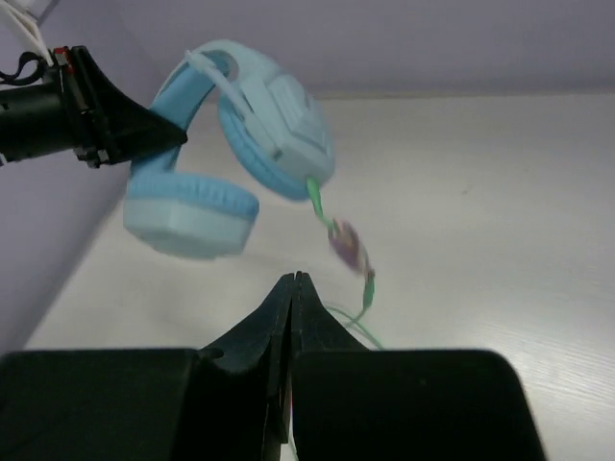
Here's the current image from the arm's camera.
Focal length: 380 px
Is the pixel column number of the light blue over-ear headphones higher than that of the image's centre column?
no

Which edge of the photo, right or left, is the light blue over-ear headphones nearer to?
left

